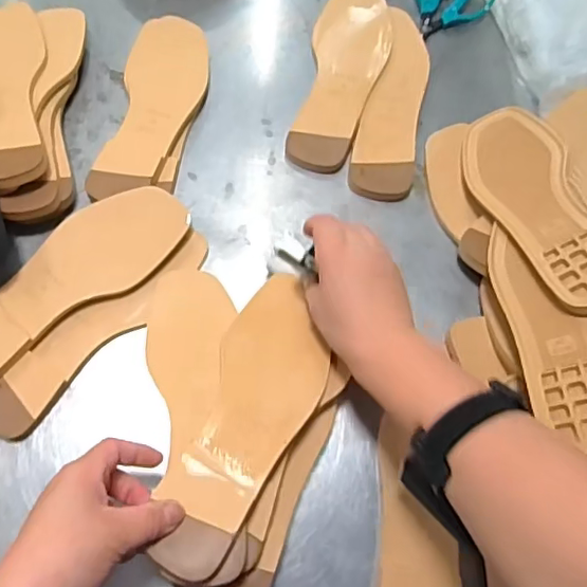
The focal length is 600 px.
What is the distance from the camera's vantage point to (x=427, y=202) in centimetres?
60.0

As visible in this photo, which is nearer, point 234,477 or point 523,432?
point 523,432

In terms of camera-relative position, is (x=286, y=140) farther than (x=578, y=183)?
Yes

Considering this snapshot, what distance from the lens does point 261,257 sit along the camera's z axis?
1.869 feet

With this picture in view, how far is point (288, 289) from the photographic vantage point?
0.52 metres

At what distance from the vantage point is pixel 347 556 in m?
0.50

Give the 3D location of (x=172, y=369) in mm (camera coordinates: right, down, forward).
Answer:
(-97, 60, 479)

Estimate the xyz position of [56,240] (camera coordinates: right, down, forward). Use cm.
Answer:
(-21.2, -4.7, 51.5)

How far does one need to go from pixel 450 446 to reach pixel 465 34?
0.48 metres

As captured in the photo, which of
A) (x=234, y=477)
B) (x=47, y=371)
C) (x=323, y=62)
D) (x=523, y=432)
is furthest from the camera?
(x=323, y=62)

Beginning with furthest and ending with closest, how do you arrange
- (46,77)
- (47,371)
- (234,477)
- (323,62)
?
(323,62) > (46,77) > (47,371) > (234,477)

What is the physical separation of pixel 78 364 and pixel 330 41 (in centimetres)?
42.0

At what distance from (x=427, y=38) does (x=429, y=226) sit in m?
0.23

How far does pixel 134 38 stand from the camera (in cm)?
62.6

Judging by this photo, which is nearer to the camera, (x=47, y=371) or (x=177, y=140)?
(x=47, y=371)

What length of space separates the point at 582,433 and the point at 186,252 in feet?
1.13

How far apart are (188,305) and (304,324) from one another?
9.8 cm

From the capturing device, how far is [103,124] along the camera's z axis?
59.9 cm

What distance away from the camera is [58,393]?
504 millimetres

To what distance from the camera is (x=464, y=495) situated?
0.37m

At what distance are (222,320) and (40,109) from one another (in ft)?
0.92

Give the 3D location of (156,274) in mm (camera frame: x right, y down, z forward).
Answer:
(-125, -17, 535)

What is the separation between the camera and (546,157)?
0.56 meters
